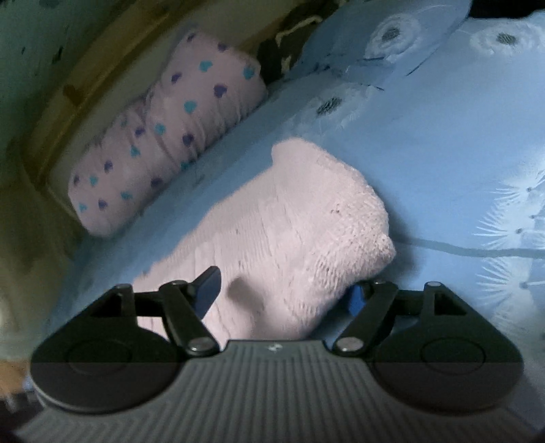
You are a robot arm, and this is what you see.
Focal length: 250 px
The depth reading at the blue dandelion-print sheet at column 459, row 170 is 13.6 cm.
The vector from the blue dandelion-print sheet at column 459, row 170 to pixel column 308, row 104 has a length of 35.6 cm.
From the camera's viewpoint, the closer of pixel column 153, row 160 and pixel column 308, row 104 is pixel column 308, row 104.
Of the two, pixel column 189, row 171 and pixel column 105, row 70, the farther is pixel column 105, row 70.
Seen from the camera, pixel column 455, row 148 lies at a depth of 15.0 cm.
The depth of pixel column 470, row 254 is 10.0 cm.
